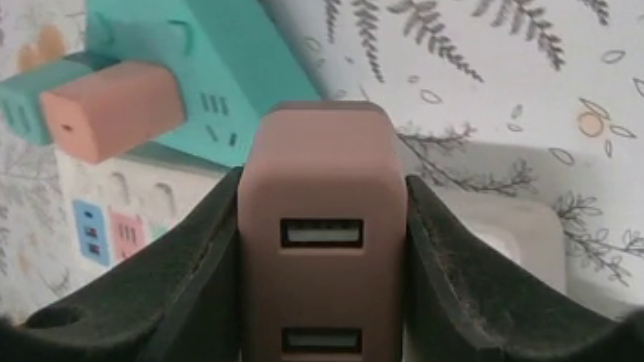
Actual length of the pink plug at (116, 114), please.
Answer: 2.2 inches.
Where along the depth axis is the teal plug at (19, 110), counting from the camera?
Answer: 12.2 inches.
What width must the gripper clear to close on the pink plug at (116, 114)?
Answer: 1.4 inches.
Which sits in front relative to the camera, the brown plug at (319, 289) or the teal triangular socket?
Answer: The brown plug.
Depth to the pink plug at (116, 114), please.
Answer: 11.0 inches.
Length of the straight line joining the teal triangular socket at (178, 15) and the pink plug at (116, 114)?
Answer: 1.8 inches.
